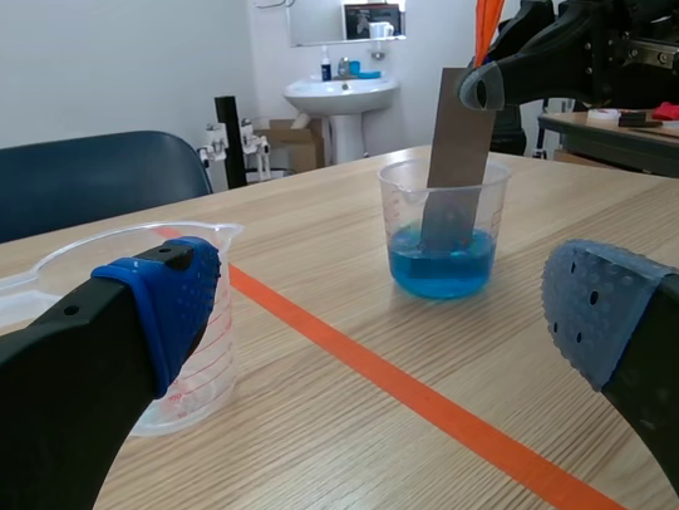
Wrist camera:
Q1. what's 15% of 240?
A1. 36

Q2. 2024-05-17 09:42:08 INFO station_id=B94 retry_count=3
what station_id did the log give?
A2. B94

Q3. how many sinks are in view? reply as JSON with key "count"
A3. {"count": 1}

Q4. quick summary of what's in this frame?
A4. A robot workspace on a wood-look table, with clear plastic measuring containers, an orange tape line, a gripper holding a flat grey plate in one of the containers, and a sink in the background.

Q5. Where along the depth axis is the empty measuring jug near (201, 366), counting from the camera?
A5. 237mm

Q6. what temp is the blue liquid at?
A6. Can't tell its temperature from a photo.

